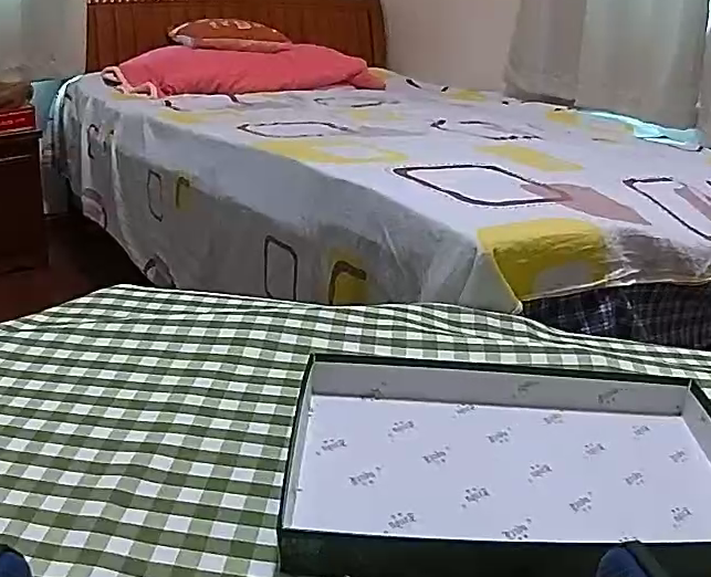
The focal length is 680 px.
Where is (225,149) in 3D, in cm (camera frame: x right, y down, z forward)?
(-23.8, -26.0, 123.4)

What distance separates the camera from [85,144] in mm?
1956

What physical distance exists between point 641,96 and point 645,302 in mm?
1256

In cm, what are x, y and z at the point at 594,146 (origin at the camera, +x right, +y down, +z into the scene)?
(57.6, -35.1, 155.9)

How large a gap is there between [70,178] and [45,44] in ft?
1.699

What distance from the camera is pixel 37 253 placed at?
6.968ft

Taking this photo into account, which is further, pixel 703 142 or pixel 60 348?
pixel 703 142

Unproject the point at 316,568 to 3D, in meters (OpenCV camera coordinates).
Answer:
(-0.020, 0.154, 0.354)

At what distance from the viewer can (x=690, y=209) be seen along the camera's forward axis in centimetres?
119.4

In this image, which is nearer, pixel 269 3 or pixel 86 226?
pixel 86 226

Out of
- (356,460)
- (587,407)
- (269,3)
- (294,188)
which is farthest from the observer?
(269,3)

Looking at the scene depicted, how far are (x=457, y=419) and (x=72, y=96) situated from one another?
2.087m

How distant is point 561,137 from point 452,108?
413 millimetres

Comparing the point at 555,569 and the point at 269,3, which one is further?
the point at 269,3

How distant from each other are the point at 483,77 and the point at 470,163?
5.311ft

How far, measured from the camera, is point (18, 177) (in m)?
2.001

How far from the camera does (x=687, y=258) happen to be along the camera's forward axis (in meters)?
1.001

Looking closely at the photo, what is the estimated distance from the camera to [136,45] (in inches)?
94.66

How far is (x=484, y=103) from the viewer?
2189mm

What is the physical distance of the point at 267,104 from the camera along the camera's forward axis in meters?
1.863

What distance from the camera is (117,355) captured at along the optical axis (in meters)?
0.586

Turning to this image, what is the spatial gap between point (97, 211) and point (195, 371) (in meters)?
1.523

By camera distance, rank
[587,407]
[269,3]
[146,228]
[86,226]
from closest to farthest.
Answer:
1. [587,407]
2. [146,228]
3. [86,226]
4. [269,3]
